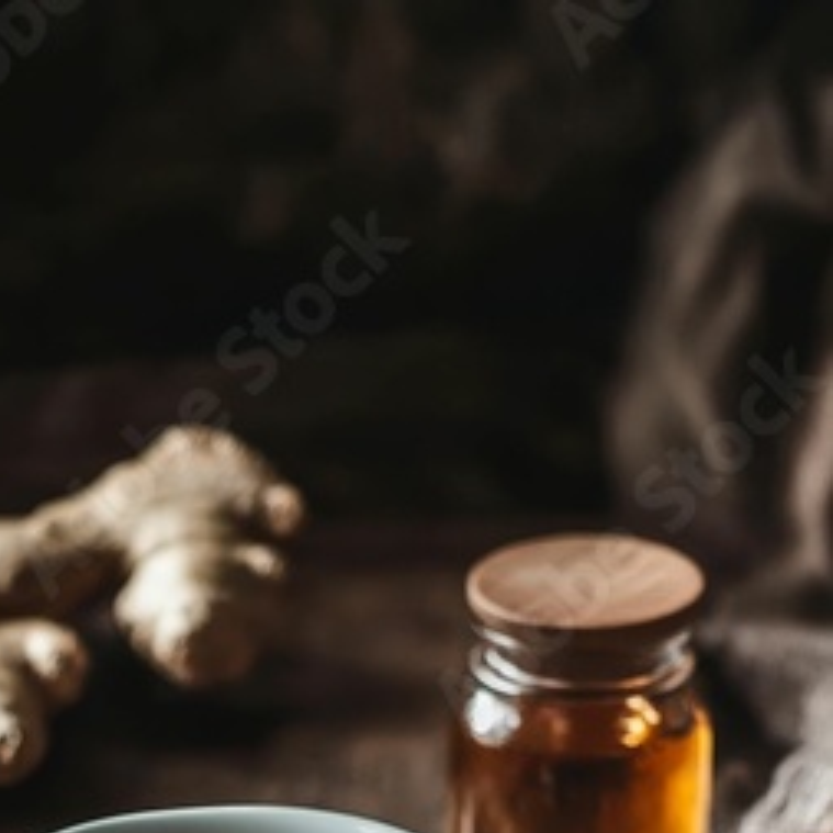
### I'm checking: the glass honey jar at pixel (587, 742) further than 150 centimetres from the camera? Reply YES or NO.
NO

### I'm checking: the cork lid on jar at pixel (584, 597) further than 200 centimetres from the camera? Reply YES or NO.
NO

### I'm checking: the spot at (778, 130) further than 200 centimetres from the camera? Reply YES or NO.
NO

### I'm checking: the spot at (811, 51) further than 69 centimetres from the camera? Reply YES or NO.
YES

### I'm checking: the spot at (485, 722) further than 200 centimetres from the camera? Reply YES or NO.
NO

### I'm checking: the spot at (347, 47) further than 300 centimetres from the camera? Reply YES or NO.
NO

